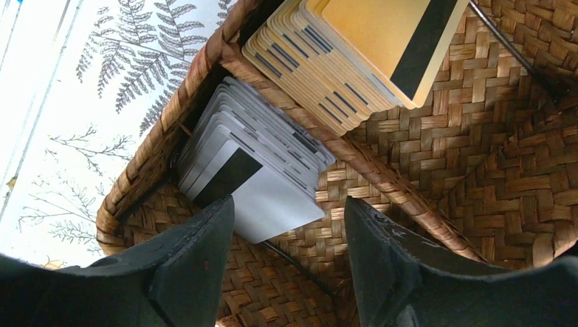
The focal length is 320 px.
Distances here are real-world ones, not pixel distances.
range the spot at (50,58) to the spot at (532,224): 0.279 meters
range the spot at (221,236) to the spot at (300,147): 0.048 meters
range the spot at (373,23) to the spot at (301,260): 0.157 meters
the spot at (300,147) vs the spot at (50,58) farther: the spot at (50,58)
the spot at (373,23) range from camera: 0.123 meters
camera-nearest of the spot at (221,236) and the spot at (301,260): the spot at (221,236)
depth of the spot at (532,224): 0.140 meters
